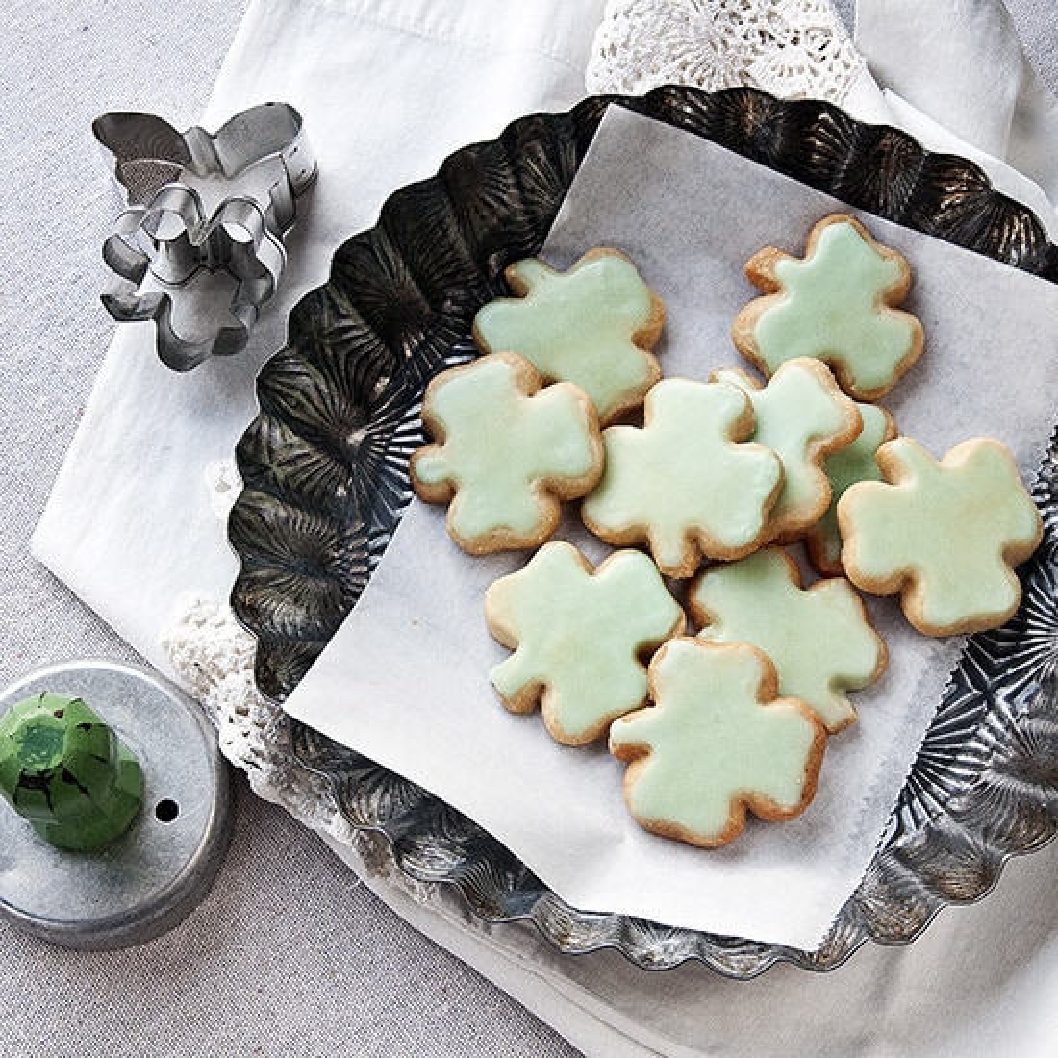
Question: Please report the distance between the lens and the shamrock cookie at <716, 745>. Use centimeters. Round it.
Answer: 78 cm

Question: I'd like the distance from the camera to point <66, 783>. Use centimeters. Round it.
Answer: 76 cm

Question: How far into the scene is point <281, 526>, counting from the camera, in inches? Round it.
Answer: 32 in

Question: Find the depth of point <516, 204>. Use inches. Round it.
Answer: 33 in

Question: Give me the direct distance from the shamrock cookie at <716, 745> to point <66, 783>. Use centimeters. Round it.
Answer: 20 cm

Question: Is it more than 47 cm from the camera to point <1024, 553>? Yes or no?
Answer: yes

